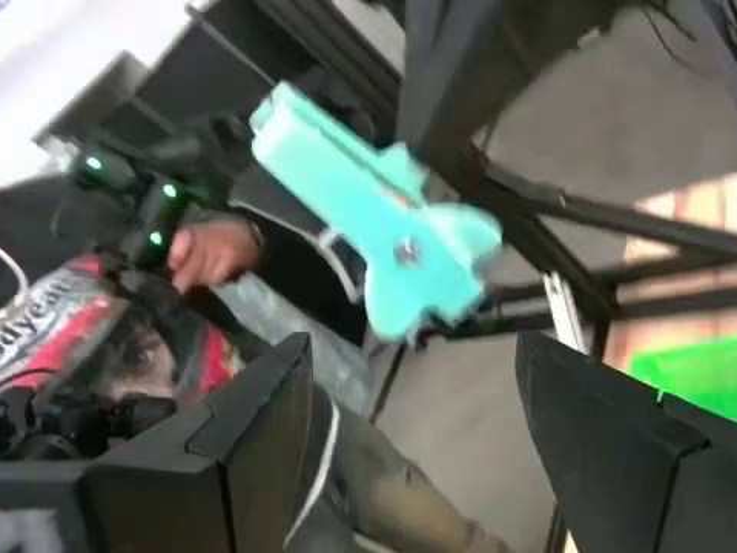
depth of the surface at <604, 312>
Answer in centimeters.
56.6
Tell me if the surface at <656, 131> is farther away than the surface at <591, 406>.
yes
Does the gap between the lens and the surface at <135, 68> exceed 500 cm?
no
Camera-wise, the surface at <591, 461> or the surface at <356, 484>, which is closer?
surface at <591, 461>
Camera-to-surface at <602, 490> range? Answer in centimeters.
7.3
